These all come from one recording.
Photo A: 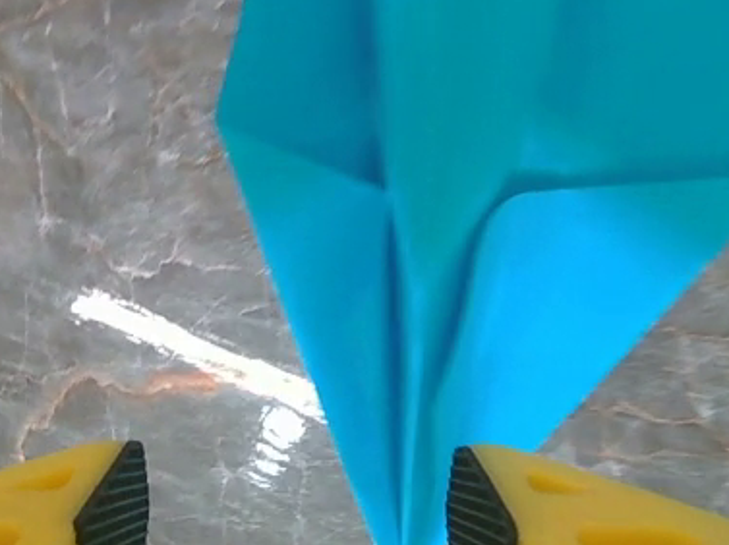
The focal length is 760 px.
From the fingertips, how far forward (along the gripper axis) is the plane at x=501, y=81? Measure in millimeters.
77 mm
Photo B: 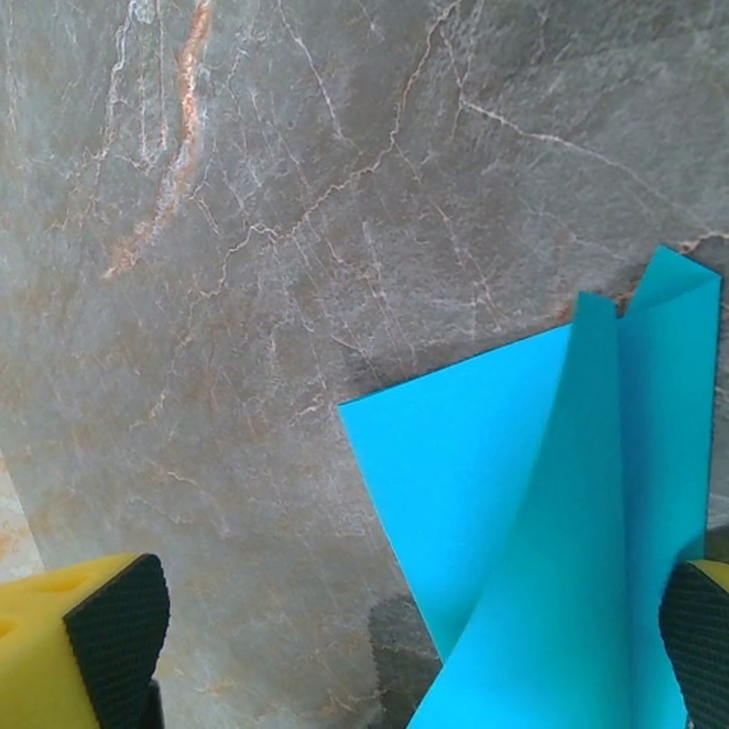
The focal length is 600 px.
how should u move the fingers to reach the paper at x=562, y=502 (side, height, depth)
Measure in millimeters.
right: 21 mm, up: 17 mm, back: 1 mm
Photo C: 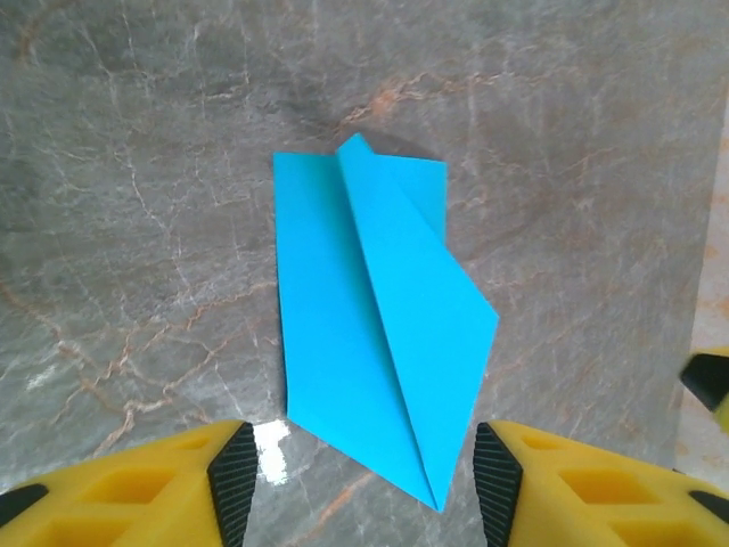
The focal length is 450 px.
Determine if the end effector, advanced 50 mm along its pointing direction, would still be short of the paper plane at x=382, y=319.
yes
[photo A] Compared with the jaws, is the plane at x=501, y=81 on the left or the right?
right
